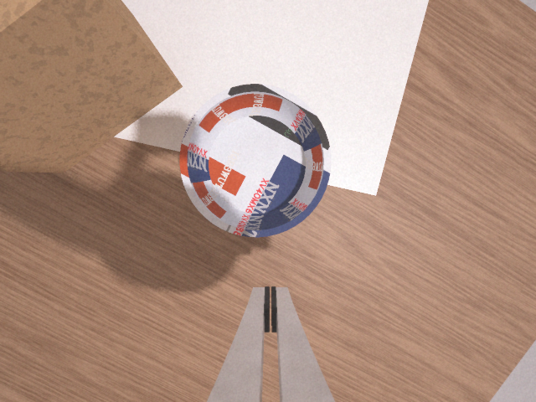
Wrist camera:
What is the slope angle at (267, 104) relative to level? 76 degrees.
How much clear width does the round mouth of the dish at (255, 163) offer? 8.5 centimeters.
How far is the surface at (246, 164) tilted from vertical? 90 degrees.
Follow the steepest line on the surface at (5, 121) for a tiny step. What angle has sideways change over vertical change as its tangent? 0 degrees.
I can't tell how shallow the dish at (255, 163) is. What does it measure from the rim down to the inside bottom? 2.7 centimeters.
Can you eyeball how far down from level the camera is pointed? 84 degrees.
